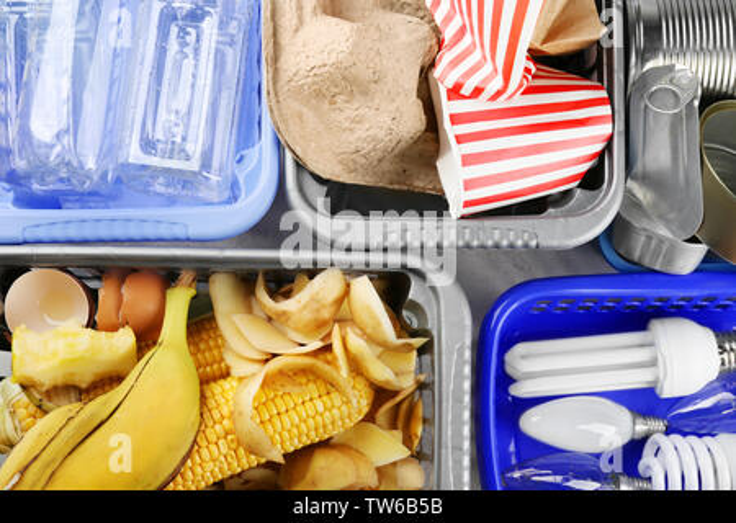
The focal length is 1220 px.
The 3D distance between the potato peel at (254, 386) and the striped paper bag at (520, 141) comes to 7 in.
The z-distance from the camera to the brown eggshell at (144, 304) is 24 in.
Taking depth into account, the corn cob at (273, 419) and the eggshell at (48, 301) are 5 in apart.
The span of the corn cob at (273, 419) from edge to edge is 2 in.
